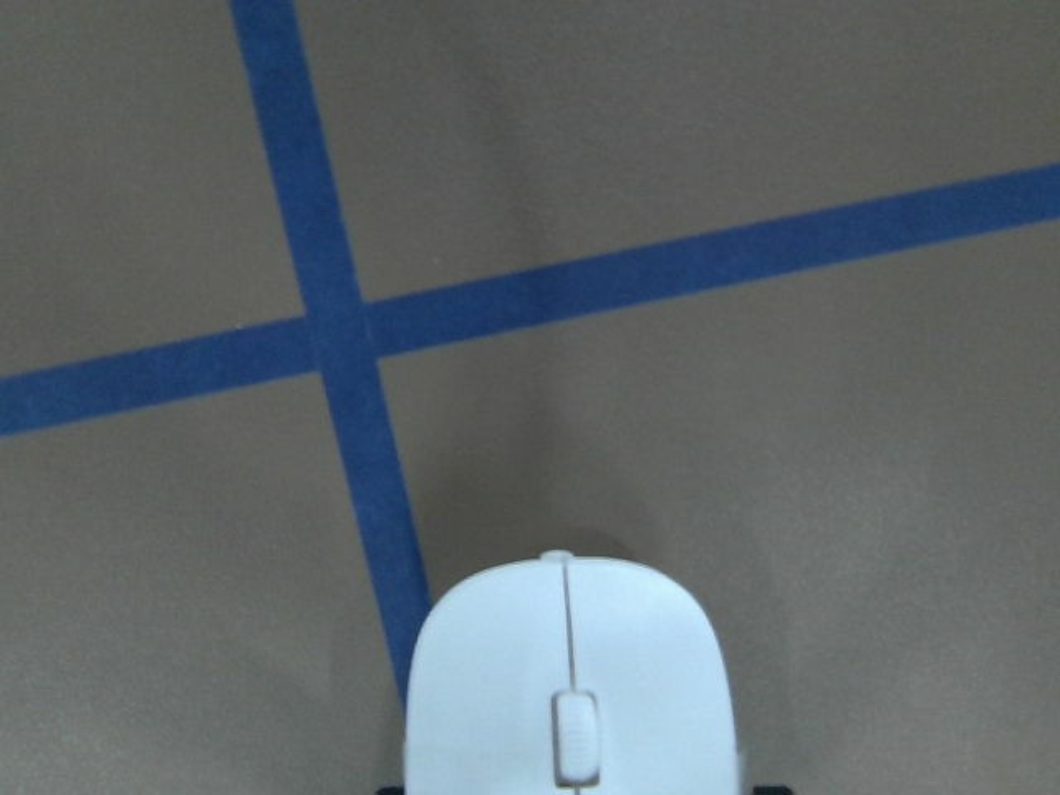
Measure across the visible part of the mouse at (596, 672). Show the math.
True span: about 5.4 cm
Endpoints: (411, 672), (726, 672)
Span in pixels = 726 - 411 = 315 px
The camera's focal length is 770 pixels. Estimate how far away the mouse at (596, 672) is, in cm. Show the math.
Depth = focal length * true span / span in pixels = 770 * 5.4 / 315 = 13.2 cm
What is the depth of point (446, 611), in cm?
13.5
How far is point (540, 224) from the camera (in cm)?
14.3
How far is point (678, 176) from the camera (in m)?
0.144
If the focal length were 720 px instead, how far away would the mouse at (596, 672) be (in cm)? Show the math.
Depth = focal length * true span / span in pixels = 720 * 5.4 / 315 = 12.3 cm
